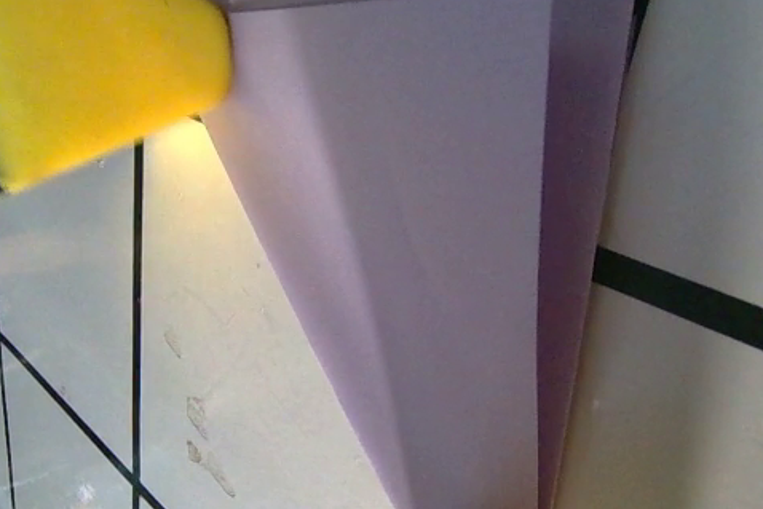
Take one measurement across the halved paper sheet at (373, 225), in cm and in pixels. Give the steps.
Physical size ≈ 6.6 cm
Edges: (367, 453), (379, 1)
Size in the image = √((379 − 367)² + (453 − 1)²) = 452 px
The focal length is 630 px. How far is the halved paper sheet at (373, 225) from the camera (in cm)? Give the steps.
Distance = focal length × physical size ÷ size in the image = 630 × 6.6 ÷ 452 = 9.2 cm
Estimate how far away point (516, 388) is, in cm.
8.1
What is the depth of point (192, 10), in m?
0.094
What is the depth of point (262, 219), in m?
0.108
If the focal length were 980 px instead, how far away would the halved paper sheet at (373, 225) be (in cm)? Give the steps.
Distance = focal length × physical size ÷ size in the image = 980 × 6.6 ÷ 452 = 14.3 cm
